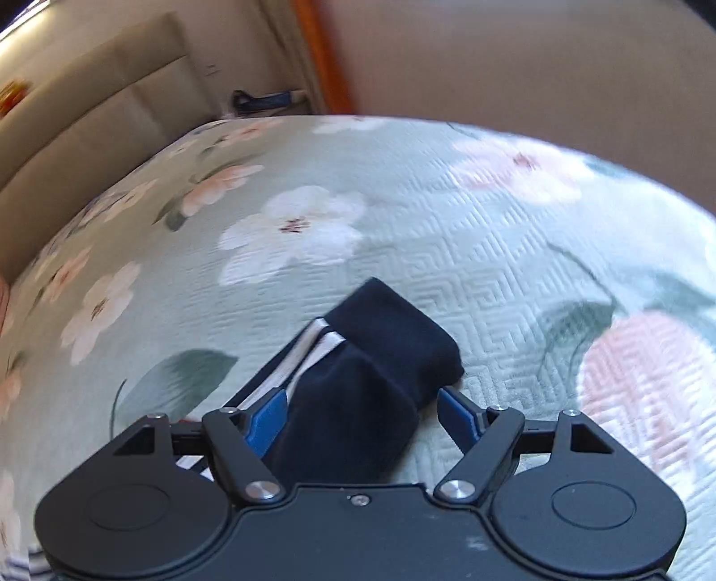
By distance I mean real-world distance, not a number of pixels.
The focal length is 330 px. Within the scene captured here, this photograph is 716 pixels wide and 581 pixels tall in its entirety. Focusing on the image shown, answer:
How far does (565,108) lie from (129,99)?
1.58 meters

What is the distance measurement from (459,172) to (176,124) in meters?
1.28

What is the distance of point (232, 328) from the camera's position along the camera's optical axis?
0.27 metres

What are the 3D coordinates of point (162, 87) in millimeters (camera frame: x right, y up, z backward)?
(-819, 932, -943)

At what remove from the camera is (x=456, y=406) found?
0.11 metres

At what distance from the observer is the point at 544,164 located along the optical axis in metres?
0.34

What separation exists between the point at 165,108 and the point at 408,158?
122.5cm

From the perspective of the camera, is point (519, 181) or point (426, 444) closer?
point (426, 444)

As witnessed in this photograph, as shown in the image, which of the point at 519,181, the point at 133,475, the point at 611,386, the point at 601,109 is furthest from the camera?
the point at 601,109

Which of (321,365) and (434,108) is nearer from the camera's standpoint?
(321,365)

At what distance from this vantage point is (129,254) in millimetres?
439

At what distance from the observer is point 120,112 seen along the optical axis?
2.836 ft

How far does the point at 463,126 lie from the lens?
18.13 inches

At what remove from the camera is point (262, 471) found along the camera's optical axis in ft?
0.21

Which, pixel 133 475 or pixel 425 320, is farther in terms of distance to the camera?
pixel 425 320

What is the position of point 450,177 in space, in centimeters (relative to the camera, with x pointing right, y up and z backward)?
(10.3, 15.9, -35.5)

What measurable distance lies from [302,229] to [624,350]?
316 mm

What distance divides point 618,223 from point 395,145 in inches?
12.88

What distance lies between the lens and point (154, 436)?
77 mm

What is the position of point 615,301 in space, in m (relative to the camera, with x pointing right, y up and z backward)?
(0.193, 0.010, -0.200)

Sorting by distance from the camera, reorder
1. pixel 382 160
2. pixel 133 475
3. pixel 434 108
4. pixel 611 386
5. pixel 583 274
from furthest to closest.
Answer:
1. pixel 434 108
2. pixel 382 160
3. pixel 583 274
4. pixel 611 386
5. pixel 133 475

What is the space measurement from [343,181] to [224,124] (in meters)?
0.84

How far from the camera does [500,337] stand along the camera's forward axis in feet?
0.68
